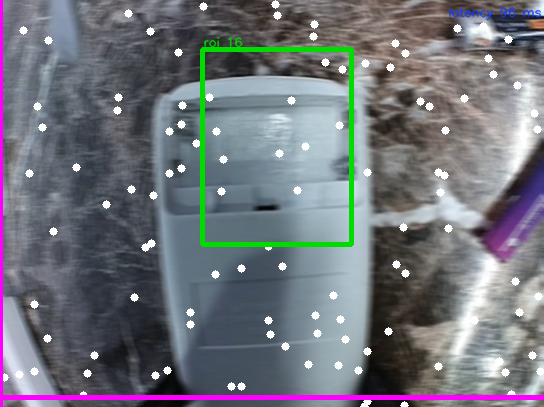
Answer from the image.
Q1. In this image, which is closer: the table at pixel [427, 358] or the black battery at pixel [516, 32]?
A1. black battery

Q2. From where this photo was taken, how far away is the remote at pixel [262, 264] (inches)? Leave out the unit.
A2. 3.0

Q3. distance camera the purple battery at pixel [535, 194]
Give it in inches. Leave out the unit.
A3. 2.6

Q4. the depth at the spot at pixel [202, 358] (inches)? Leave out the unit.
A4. 3.0

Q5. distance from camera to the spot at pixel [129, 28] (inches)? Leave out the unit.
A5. 4.6

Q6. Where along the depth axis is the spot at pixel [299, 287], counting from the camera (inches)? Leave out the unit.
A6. 3.0

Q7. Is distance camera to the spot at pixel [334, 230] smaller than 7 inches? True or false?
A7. True

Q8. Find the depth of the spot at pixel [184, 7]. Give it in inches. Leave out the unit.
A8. 4.2

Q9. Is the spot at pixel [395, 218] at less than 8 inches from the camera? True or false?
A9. True

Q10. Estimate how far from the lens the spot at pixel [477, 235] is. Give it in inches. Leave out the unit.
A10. 3.1

